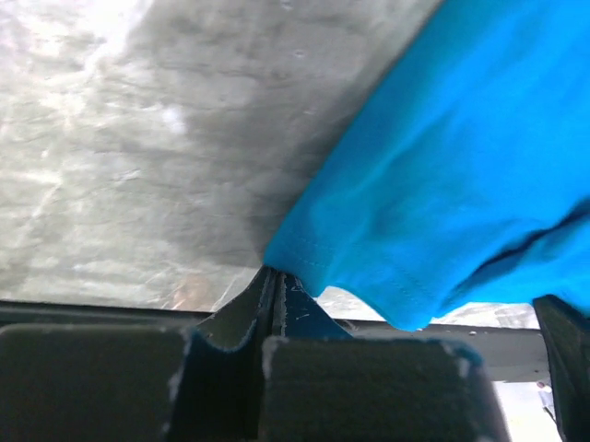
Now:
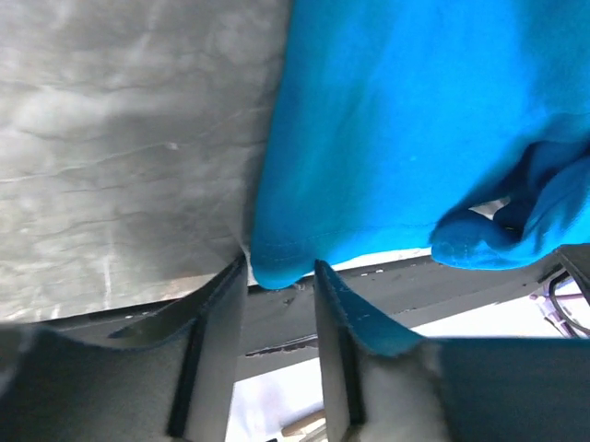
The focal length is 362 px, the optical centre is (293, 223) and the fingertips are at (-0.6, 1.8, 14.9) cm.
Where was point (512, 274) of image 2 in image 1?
[524, 358]
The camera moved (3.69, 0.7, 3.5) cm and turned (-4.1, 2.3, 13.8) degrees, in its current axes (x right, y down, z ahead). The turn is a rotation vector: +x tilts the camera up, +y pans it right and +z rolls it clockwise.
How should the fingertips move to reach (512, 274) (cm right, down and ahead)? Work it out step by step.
Match in image 1: (524, 358)
Lens distortion: too large to triangulate
Depth ~ 32.2 cm
Right of the camera ~ 19.7 cm
Down from the camera ~ 4.6 cm
From the fingertips = (right, down, depth) - fingertips = (19.7, 4.6, 32.2) - (-0.6, 1.8, 14.9) = (20.3, 2.8, 17.3) cm
Would closing now pinch that exact spot? no
